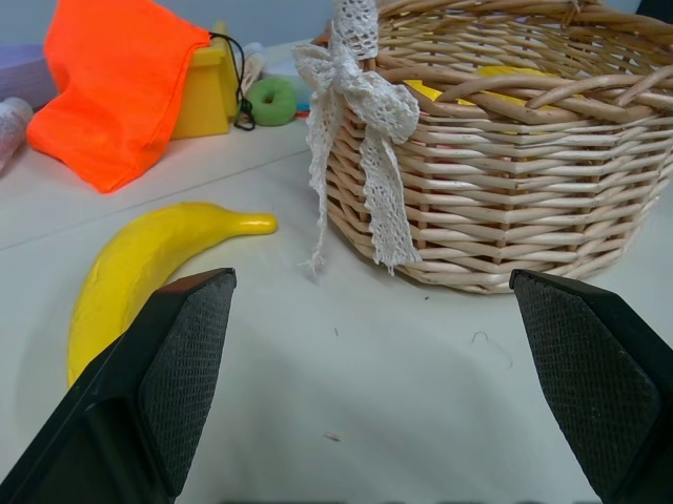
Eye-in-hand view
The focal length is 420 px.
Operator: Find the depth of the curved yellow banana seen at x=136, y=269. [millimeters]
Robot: The camera is 184 mm from the curved yellow banana seen at x=136, y=269.
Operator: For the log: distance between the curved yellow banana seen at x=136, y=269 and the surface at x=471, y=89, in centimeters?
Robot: Roughly 15.8 cm.
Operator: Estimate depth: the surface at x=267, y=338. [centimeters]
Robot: Depth: 18.6 cm.
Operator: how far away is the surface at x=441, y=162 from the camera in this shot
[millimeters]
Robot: Around 172 mm.
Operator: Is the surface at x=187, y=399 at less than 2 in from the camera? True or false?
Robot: false
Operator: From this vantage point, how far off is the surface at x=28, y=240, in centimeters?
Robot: 25.7 cm, roughly.
